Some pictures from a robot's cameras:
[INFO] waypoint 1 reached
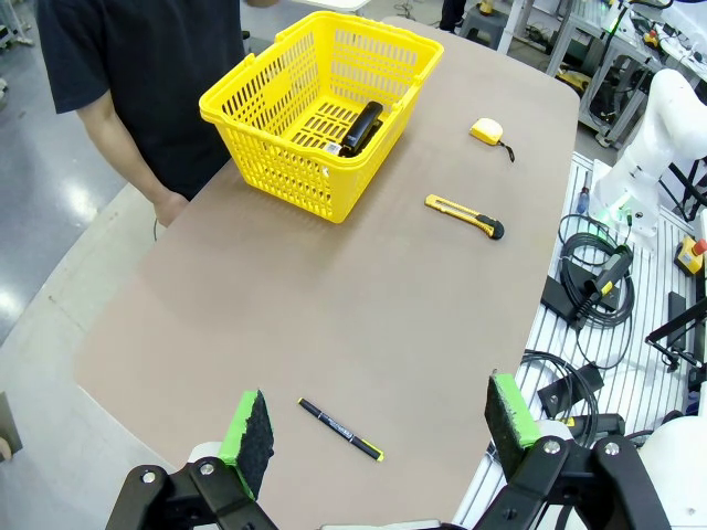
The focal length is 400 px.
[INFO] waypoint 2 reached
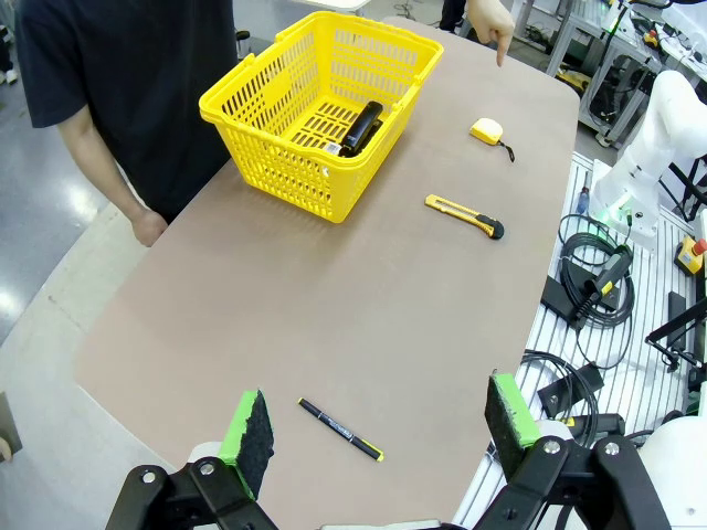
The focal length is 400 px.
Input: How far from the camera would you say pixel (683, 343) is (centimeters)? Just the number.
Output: 71.9
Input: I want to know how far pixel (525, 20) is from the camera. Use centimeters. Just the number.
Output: 222.6
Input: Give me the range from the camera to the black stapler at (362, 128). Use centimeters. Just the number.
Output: 68.0
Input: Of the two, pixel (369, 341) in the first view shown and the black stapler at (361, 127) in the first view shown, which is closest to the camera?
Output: pixel (369, 341) in the first view shown
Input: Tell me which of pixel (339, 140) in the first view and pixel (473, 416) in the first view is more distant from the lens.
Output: pixel (339, 140) in the first view
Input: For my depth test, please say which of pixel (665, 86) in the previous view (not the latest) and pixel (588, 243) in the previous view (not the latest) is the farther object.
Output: pixel (588, 243) in the previous view (not the latest)
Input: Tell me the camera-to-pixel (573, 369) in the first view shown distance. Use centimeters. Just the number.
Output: 66.3
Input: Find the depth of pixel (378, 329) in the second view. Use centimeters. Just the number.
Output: 56.3
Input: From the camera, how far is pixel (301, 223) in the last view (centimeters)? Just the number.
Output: 63.8
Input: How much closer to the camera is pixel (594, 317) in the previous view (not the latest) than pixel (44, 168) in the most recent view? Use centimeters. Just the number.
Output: 108.1
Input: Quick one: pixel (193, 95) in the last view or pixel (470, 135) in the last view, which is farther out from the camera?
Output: pixel (470, 135) in the last view
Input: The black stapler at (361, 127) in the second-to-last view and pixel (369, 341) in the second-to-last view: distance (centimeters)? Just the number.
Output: 37.5
